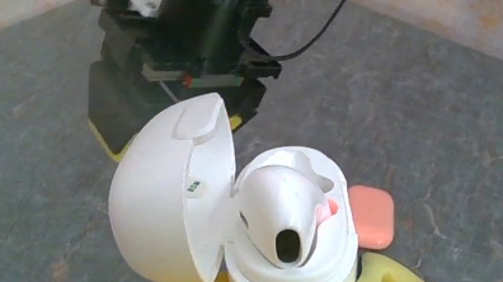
In a swap of the seated white earbud at pixel x=278, y=203 and the case lid, is the seated white earbud at pixel x=278, y=203's trip across the image toward the left or right?
Answer:
left
An instruction says 'move ___ from the seated white earbud at pixel x=278, y=203 to reach the case lid' in the camera's view. Which word would make it wrong, right or left?
Answer:
right
